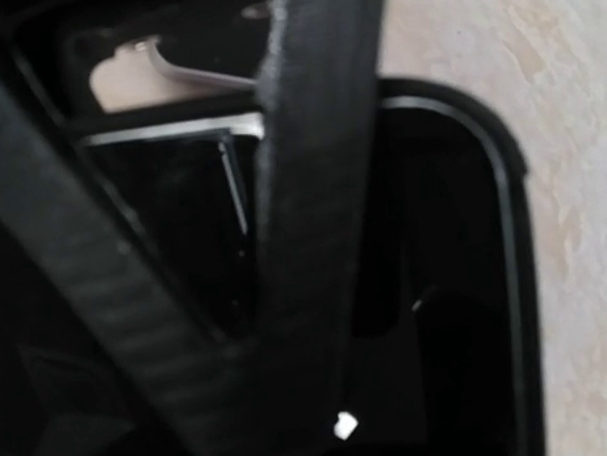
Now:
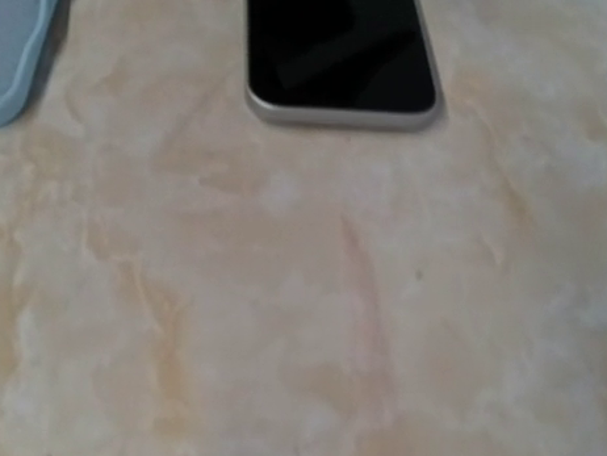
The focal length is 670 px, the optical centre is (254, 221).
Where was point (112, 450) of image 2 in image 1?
hidden
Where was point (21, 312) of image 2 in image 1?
out of view
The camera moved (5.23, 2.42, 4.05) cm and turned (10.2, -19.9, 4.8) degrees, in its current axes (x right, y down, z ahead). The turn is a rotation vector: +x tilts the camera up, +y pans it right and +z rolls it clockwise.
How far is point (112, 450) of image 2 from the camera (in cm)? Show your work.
In image 1: hidden, so can't triangulate
Depth ≈ 18.0 cm
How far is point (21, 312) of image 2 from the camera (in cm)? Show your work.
In image 1: out of view, so can't triangulate
Depth ≈ 19.9 cm
